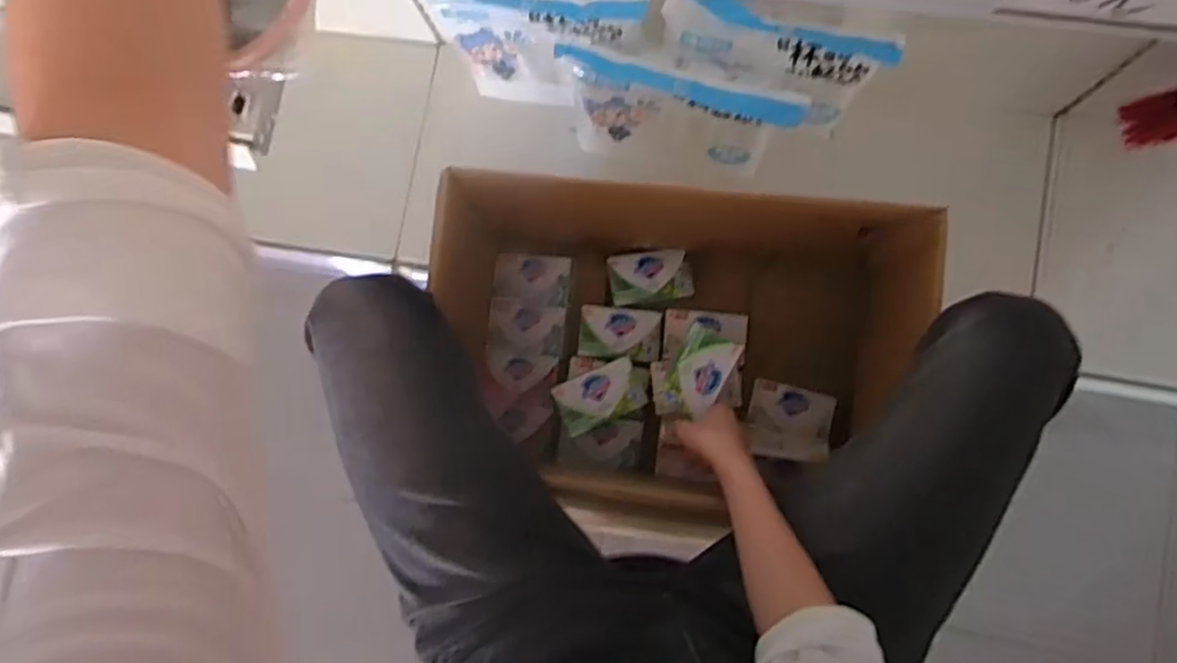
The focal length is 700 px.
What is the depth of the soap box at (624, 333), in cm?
84.8
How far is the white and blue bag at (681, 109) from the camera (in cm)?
89.5
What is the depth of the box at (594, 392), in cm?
81.3
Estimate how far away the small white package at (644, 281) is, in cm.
85.6
